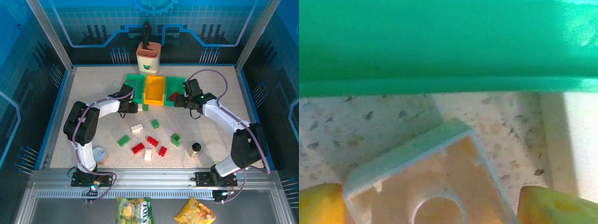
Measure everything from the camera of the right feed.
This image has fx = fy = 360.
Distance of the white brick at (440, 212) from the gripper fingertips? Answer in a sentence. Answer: From the fingertips, the distance to the white brick at (440, 212) comes to 1.5 centimetres.
